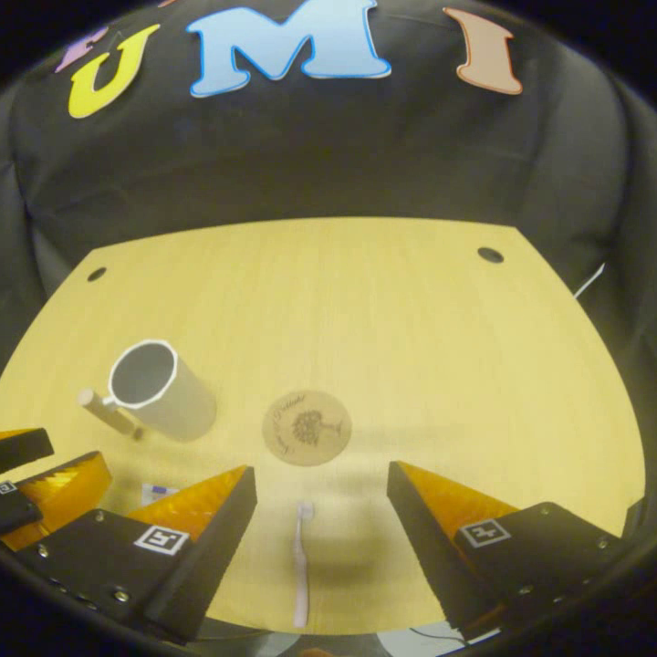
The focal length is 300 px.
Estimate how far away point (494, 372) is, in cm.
31.2
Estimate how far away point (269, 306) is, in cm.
38.8
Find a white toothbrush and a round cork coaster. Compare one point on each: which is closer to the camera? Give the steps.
White toothbrush: pixel (304, 505), depth ≈ 21.6 cm
Round cork coaster: pixel (307, 421), depth ≈ 26.5 cm
Depths: 21.6 < 26.5
Closer: white toothbrush
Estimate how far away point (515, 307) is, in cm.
38.9
